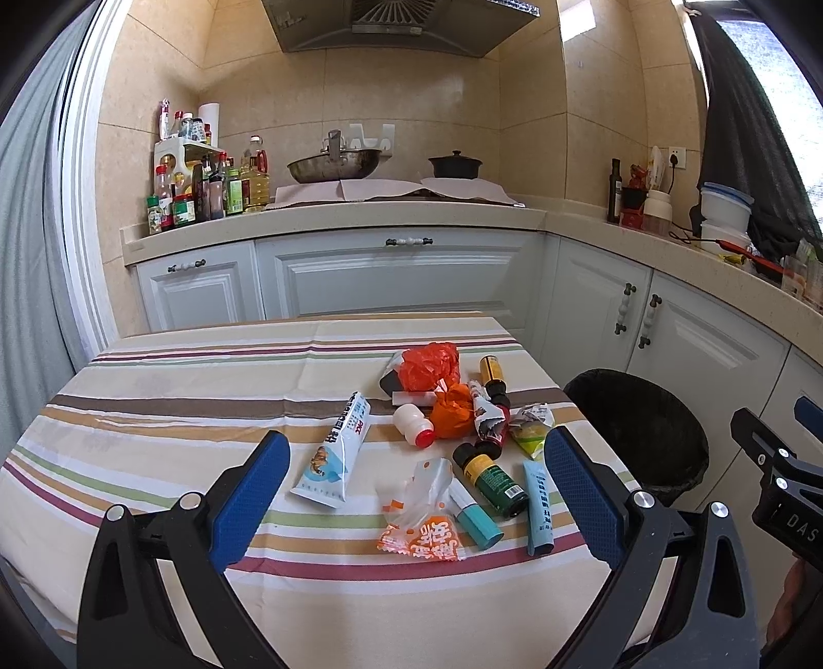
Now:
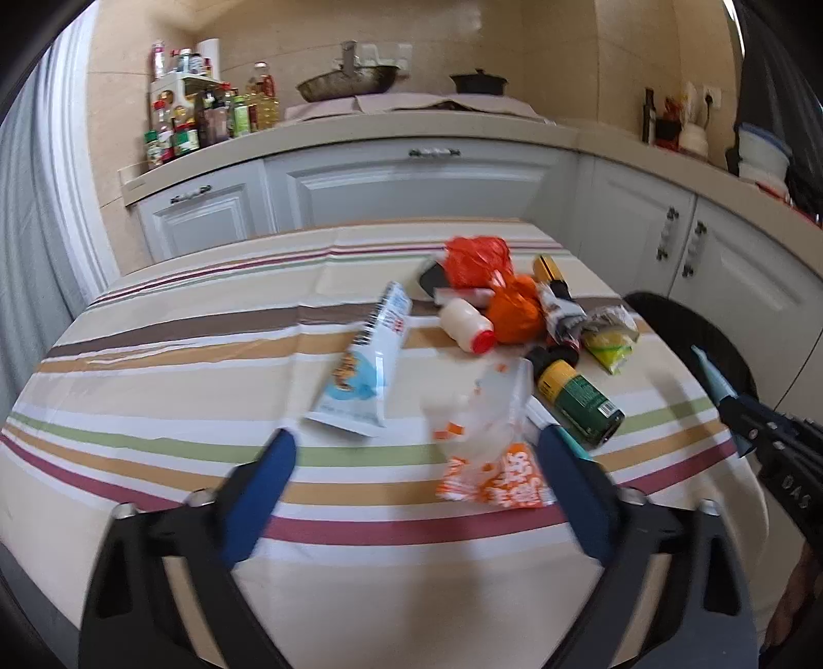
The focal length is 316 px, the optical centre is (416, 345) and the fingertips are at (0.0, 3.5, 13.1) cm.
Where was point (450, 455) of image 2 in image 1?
[390, 522]
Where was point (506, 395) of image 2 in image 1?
[428, 484]
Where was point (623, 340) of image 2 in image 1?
[546, 432]
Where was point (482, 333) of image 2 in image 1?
[423, 432]
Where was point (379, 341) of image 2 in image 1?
[343, 440]
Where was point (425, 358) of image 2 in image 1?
[380, 450]
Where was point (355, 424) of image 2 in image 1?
[325, 499]
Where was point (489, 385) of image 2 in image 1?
[419, 475]
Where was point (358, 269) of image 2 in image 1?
[333, 367]
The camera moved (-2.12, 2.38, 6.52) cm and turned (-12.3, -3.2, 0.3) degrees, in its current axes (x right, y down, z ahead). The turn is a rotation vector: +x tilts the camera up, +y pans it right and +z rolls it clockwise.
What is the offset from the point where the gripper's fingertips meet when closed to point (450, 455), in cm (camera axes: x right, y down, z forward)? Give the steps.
Match in image 1: (390, 522)
Lens distortion: too large to triangulate
Depth ≈ 15.0 cm
Right of the camera ≈ 1.7 cm
Down from the camera ≈ 5.4 cm
Offset = (right, down, depth) - fingertips = (1.7, 5.4, 15.0) - (0.0, 3.5, 13.1) = (1.7, 1.9, 1.9) cm
Between the fingers? no
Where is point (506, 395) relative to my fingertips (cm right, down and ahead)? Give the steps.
Match in image 1: (428, 484)
Lens distortion: small
With the camera's turn undone = (428, 484) rotated by (12.3, 3.2, -0.3) degrees = (445, 409)
Disparity in x = 445 - 506 = -61 px
Pixels from centre = 445 - 416 = 29 px
Depth = (focal length × move right - pixels from centre × move ahead) / disparity = (316 × (-2.12) - 29 × 6.52) / (-61) = (-669.92 - 189.08) / (-61) = -859 / (-61) = 14.1 cm
Right of the camera ≈ 4.2 cm
Down from the camera ≈ 2.3 cm
Offset = (right, down, depth) - fingertips = (4.2, 2.3, 14.1) - (0.0, 3.5, 13.1) = (4.2, -1.2, 1.0) cm
Between the fingers? maybe
